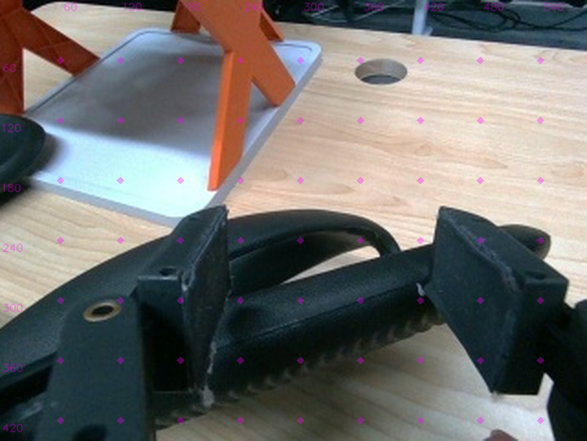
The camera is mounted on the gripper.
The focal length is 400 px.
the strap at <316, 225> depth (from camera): 158 mm.
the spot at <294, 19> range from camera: 1896 mm.
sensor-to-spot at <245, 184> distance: 297 mm.
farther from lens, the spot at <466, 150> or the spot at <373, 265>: The spot at <466, 150>.
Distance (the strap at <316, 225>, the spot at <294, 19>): 1986 mm.
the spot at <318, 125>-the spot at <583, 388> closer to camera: The spot at <583, 388>.
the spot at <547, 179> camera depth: 274 mm.
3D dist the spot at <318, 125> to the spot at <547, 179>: 174 mm.
